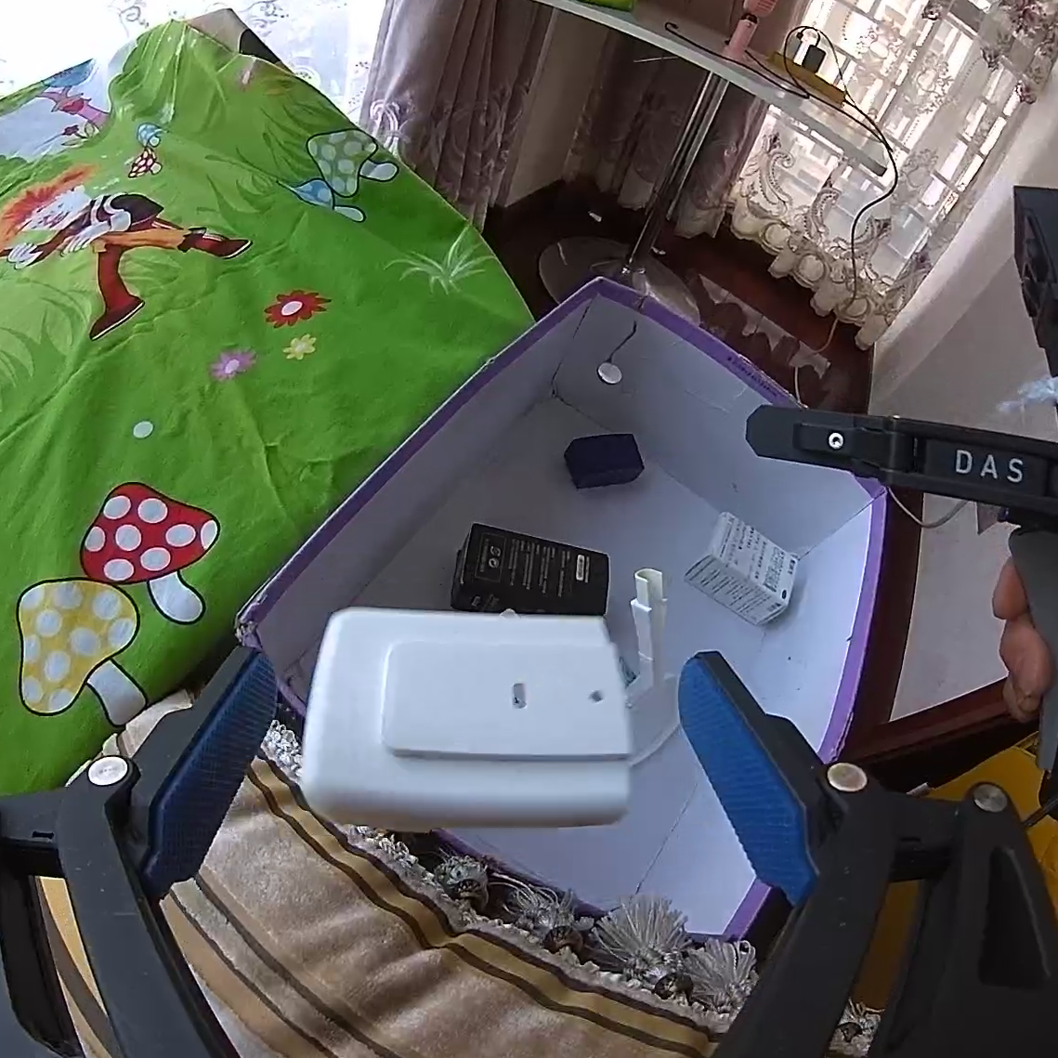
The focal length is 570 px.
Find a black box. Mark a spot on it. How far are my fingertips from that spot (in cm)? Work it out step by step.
Where the fingertips would meet: pixel (472, 645), depth ~ 13.1 cm
Black box: pixel (531, 572), depth ~ 31.0 cm
Ahead = object depth - fingertip depth = 31.0 - 13.1 = 17.9 cm
Right of the fingertips ~ 3.2 cm
Down from the fingertips ~ 0.7 cm
Total distance = sqrt(ahead**2 + right**2 + down**2) = sqrt(17.9**2 + 3.2**2 + 0.7**2) = 18.2 cm
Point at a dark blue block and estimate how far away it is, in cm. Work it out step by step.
Pixel: (604, 459)
Edge pixels: (565, 465), (641, 455)
Size in pixels = sqrt((641 - 565)**2 + (465 - 455)**2) = 77 px
Physical size ~ 5.5 cm
Distance from the camera = focal length * physical size / size in pixels = 570 * 5.5 / 77 = 40.7 cm
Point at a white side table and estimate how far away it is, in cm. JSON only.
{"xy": [687, 41], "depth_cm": 64.5}
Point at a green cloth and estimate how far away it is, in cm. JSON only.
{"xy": [111, 373], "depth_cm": 24.7}
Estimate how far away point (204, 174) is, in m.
0.334
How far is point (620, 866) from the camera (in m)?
0.268
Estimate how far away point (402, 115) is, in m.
0.818
